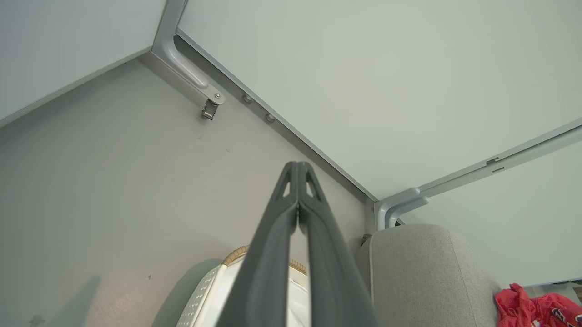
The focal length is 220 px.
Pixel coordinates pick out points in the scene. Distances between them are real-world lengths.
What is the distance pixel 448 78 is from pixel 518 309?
0.51m

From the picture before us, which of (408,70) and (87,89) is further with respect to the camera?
(408,70)

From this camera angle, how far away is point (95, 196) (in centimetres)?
37.1

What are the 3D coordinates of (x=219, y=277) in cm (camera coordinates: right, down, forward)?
(-9.2, 15.5, 28.5)

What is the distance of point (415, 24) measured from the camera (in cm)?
46.7

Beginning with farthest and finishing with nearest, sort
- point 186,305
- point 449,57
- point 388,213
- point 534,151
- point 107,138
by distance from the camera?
point 388,213, point 534,151, point 449,57, point 107,138, point 186,305

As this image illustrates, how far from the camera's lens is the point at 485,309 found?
1.371 ft

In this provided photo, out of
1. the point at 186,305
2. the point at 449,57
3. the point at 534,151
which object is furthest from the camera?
the point at 534,151

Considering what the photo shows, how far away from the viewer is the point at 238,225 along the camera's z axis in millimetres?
521

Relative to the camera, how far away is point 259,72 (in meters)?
0.62

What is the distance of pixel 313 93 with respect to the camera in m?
0.63

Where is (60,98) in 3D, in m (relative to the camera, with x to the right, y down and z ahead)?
(-0.435, -0.110, 0.399)

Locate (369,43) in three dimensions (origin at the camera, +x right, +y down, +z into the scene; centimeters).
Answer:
(18.0, -26.2, 51.3)

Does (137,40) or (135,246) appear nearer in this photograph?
(135,246)

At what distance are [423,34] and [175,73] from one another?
587mm

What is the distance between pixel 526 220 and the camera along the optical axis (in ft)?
2.52

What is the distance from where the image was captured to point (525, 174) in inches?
25.71

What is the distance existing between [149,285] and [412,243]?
0.57 m

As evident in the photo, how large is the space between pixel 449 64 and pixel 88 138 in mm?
768

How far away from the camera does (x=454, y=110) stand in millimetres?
577

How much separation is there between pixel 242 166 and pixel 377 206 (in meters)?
0.56

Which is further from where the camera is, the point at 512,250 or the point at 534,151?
the point at 512,250

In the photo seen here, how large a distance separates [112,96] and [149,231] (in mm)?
300
